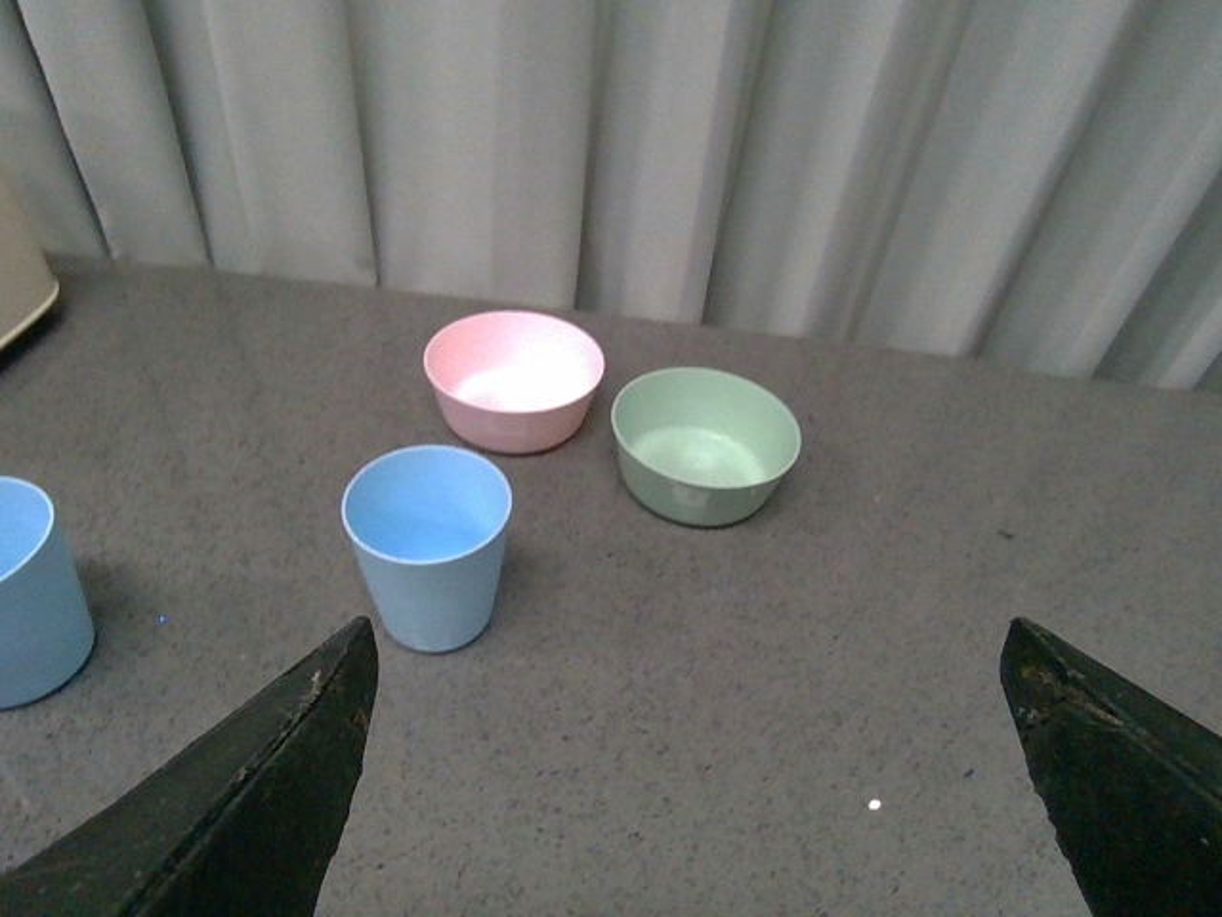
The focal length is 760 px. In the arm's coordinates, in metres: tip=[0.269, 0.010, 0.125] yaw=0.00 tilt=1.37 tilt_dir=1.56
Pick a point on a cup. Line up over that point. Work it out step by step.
Cup: at (426, 507)
Spot straight below the gripper: below the image
Gap right in the image ≈ -0.093 m
Gap up in the image ≈ 0.216 m
Image right, in the arm's axes = (cos(yaw), sin(yaw)) = (cos(0.00), sin(0.00)) = (1.000, 0.000)
Image up, in the arm's axes = (-sin(yaw), cos(yaw)) = (0.000, 1.000)
Move = gap right · image right + gap up · image up = -0.093 · (1.000, 0.000) + 0.216 · (0.000, 1.000) = (-0.093, 0.216) m
Goal = tip + move = (0.269, 0.010) + (-0.093, 0.216) = (0.176, 0.226) m
Length of the move = √((-0.093)² + 0.216²) = 0.235 m
Lined up before the move (within 0.02 m)? 0.235 ≥ 0.02, so no
